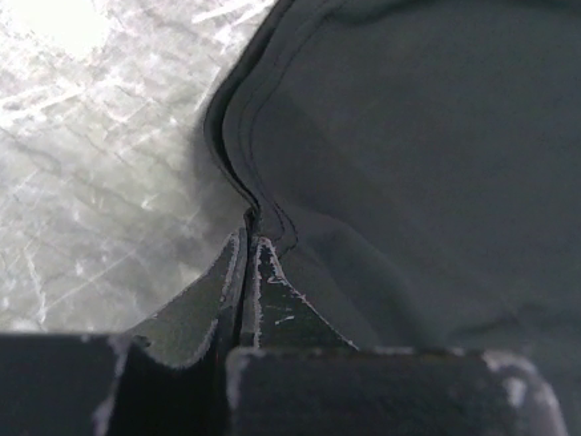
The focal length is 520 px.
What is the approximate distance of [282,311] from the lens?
0.092 m

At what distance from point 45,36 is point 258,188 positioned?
0.324 feet

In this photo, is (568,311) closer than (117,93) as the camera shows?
No

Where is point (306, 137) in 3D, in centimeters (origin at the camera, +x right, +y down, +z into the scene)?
(0.7, -3.5, 22.5)

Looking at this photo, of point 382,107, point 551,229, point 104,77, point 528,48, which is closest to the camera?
point 104,77

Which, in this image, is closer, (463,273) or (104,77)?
(104,77)

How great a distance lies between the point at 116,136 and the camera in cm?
18.7

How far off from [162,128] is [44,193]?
0.048 metres

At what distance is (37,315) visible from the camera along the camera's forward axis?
0.619 ft

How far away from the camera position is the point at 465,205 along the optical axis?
285 millimetres

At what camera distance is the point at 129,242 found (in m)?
0.199

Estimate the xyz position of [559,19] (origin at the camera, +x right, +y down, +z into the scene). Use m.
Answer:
(0.151, -0.111, 0.288)

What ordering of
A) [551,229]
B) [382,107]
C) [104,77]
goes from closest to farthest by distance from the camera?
[104,77], [382,107], [551,229]

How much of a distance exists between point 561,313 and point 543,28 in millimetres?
184

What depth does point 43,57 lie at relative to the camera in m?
0.169

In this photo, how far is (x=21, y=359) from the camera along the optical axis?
0.033 metres

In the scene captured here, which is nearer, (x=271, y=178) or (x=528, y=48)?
(x=271, y=178)

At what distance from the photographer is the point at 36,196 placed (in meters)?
0.178

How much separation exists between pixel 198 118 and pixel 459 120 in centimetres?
14.0

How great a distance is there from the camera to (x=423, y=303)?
281 mm

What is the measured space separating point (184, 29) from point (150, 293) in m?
0.103

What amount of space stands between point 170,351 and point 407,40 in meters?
0.209

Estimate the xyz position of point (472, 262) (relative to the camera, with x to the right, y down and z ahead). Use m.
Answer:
(0.102, 0.025, 0.298)
